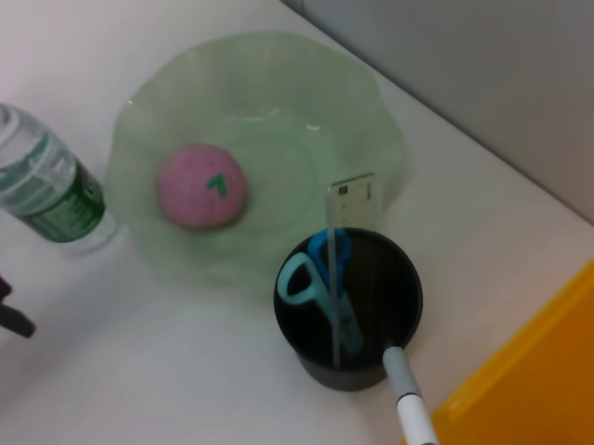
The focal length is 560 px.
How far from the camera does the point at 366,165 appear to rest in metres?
0.438

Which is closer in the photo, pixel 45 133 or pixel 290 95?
pixel 45 133

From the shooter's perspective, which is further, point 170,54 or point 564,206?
point 170,54

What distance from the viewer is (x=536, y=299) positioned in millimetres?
407

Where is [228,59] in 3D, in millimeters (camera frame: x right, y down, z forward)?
(-60, -132, 453)

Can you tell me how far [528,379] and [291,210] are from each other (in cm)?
20.8

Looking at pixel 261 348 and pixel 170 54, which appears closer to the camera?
pixel 261 348

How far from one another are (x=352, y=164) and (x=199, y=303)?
162 millimetres

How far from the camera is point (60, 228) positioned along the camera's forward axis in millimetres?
400

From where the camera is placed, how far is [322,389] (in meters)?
0.395

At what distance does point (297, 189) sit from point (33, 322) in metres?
0.225

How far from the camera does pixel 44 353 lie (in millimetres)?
420

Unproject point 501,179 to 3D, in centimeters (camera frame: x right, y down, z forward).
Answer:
(15.6, -3.5, 44.5)

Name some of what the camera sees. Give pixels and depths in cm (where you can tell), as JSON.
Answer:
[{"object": "clear ruler", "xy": [348, 209]}, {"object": "pen", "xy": [408, 400]}, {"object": "blue-handled scissors", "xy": [320, 279], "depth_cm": 32.2}]

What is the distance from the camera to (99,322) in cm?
42.6

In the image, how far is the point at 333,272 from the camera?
1.013 ft

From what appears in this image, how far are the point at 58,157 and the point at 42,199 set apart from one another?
3.0 cm

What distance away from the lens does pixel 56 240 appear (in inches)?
16.30
